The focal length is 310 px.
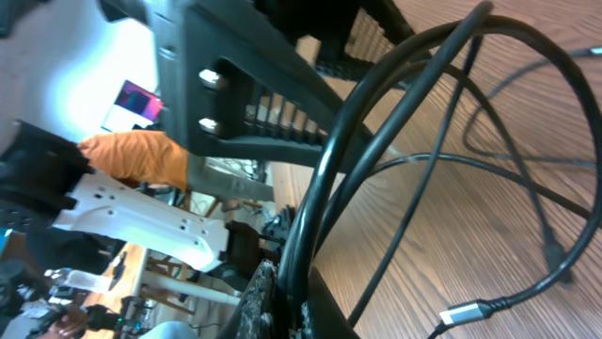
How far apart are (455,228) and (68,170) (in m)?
0.447

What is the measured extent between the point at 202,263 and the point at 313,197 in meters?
0.392

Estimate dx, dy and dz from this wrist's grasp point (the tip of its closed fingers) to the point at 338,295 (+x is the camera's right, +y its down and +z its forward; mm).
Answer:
(60, 154, 358)

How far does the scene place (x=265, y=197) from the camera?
2060 millimetres

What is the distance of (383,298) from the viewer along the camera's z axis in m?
0.392

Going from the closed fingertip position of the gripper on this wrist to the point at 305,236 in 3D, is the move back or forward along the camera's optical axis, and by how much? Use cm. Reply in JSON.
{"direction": "back", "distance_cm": 2.2}

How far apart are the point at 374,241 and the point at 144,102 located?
2.791 meters

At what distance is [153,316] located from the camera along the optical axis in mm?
2466

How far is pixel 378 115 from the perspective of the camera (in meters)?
0.566

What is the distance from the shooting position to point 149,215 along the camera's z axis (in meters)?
0.381

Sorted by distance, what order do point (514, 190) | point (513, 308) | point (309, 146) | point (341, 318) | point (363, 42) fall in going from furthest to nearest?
1. point (514, 190)
2. point (513, 308)
3. point (363, 42)
4. point (309, 146)
5. point (341, 318)

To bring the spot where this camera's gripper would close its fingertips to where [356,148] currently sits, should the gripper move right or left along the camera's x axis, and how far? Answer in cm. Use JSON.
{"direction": "right", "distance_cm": 2.0}

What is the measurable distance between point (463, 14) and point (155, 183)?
1709mm

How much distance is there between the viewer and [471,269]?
32.5 centimetres

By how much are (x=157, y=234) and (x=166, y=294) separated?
7.609 ft

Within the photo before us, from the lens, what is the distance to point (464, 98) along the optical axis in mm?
431

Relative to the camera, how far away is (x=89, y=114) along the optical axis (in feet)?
8.666

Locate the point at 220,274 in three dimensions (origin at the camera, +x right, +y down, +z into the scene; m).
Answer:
(-0.111, 0.152, 0.435)

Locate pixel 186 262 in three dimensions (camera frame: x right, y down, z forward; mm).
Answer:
(-153, 129, 417)

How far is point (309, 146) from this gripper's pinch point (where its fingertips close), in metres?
0.049

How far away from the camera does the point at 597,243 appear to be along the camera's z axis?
0.259 meters

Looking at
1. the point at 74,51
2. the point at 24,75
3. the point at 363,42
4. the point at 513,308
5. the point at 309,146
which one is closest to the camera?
the point at 309,146

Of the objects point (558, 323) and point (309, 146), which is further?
point (558, 323)

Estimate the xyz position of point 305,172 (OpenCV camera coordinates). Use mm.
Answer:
(16, 11, 675)

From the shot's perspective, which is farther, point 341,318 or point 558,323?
point 558,323

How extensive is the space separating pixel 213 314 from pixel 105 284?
31.16 inches

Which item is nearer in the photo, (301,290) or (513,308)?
(301,290)
